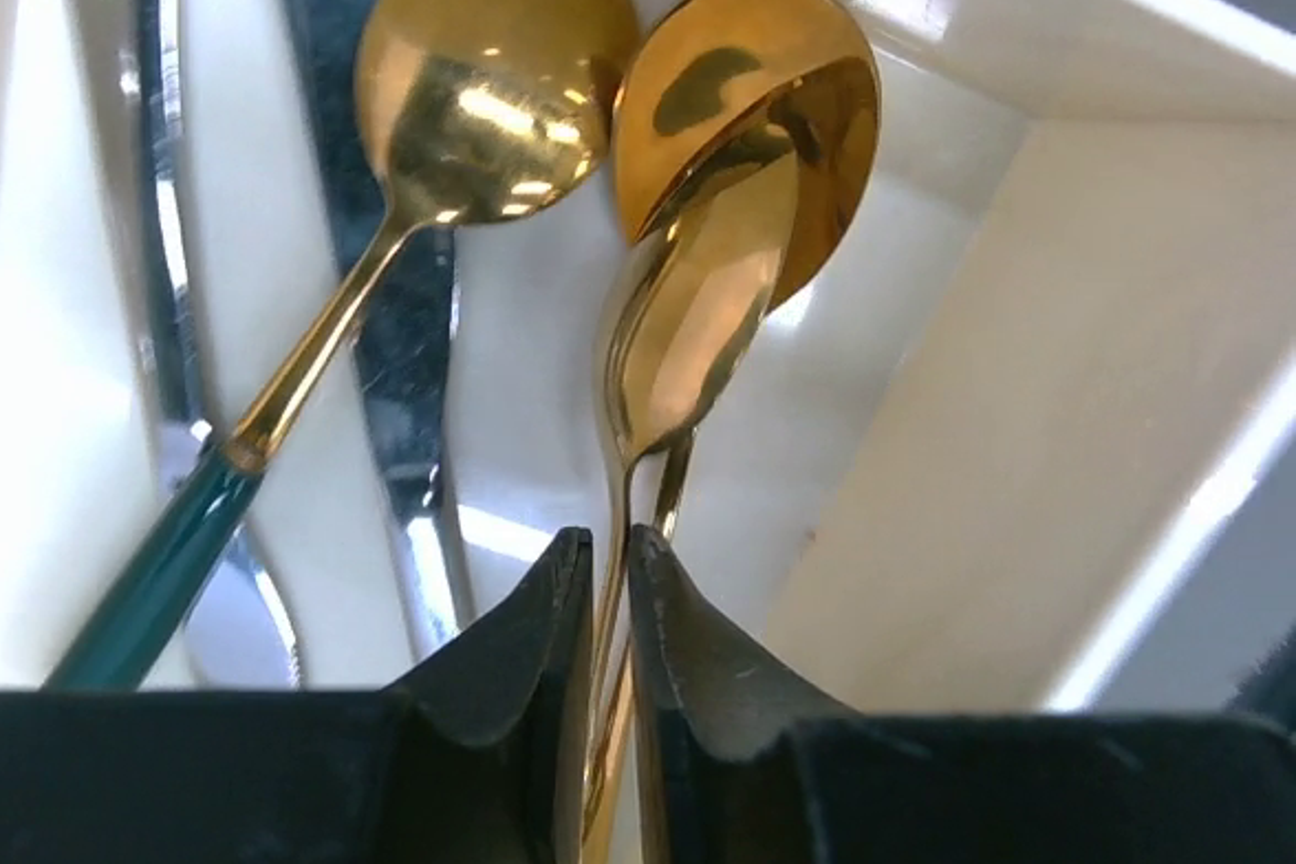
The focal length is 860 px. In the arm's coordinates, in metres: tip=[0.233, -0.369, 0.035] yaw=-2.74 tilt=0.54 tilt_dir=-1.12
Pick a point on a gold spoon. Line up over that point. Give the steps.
Gold spoon: pixel (735, 195)
Where the gripper would land: (610, 514)
Gap right in the image ~ 0.019 m
Gap up in the image ~ 0.059 m
Image right, in the arm's axes = (cos(yaw), sin(yaw)) = (cos(-2.74), sin(-2.74)) = (-0.920, -0.391)
Image up, in the arm's axes = (-sin(yaw), cos(yaw)) = (0.391, -0.920)
Move = gap right * image right + gap up * image up = 0.019 * (-0.920, -0.391) + 0.059 * (0.391, -0.920) = (0.006, -0.062) m
Goal = tip + move = (0.233, -0.369) + (0.006, -0.062) = (0.239, -0.431) m
Distance to move = sqrt(0.006**2 + (-0.062)**2) = 0.062 m
Lined up before moving (within 0.02 m)? 0.062 >= 0.02, so no
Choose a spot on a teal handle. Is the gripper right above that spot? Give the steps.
Teal handle: pixel (481, 84)
Where the gripper would land: (610, 514)
Gap right in the image ~ -0.018 m
Gap up in the image ~ 0.075 m
Image right, in the arm's axes = (cos(yaw), sin(yaw)) = (cos(-2.74), sin(-2.74)) = (-0.920, -0.391)
Image up, in the arm's axes = (-sin(yaw), cos(yaw)) = (0.391, -0.920)
Move = gap right * image right + gap up * image up = -0.018 * (-0.920, -0.391) + 0.075 * (0.391, -0.920) = (0.046, -0.062) m
Goal = tip + move = (0.233, -0.369) + (0.046, -0.062) = (0.279, -0.431) m
Distance to move = sqrt(0.046**2 + (-0.062)**2) = 0.077 m
Lined up (within 0.02 m)? 0.077 >= 0.02, so no
